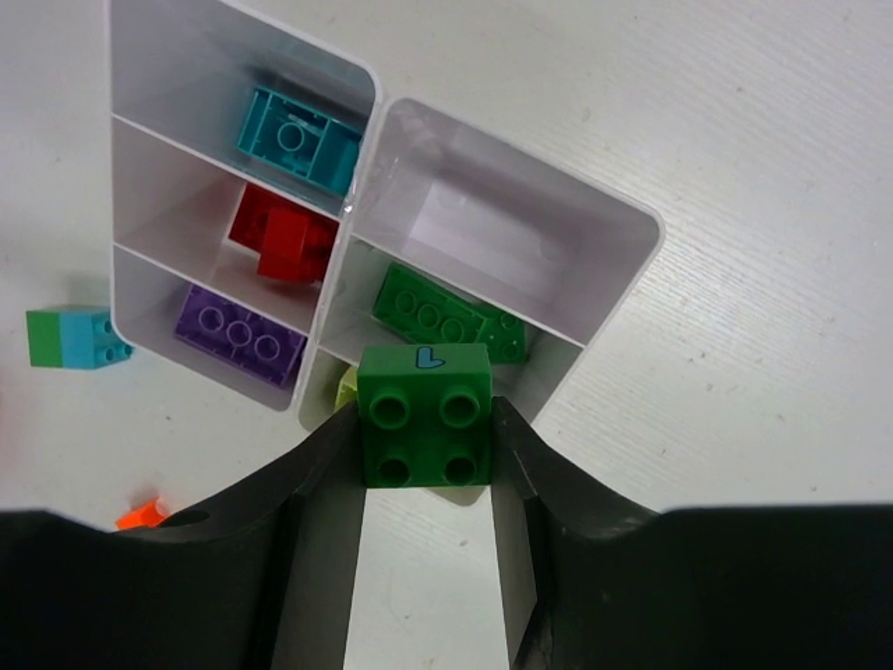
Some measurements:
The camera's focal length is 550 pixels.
Edge to edge, the dark green square brick at column 423, row 397 spans 30 millimeters.
Of the purple brick at column 215, row 324 and the dark green square brick at column 423, row 397, the camera is farther from the purple brick.
